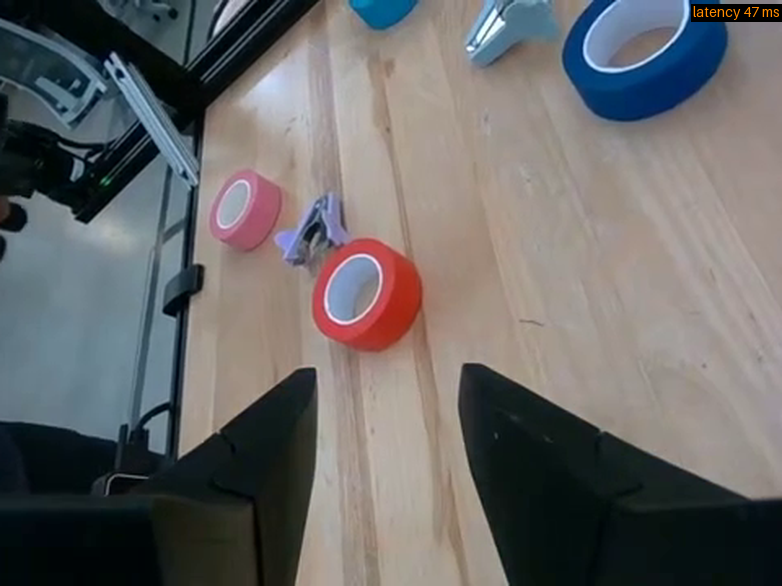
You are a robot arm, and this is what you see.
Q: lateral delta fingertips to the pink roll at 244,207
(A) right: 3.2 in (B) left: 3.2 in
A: B
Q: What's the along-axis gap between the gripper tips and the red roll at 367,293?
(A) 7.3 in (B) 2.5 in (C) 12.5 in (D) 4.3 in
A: A
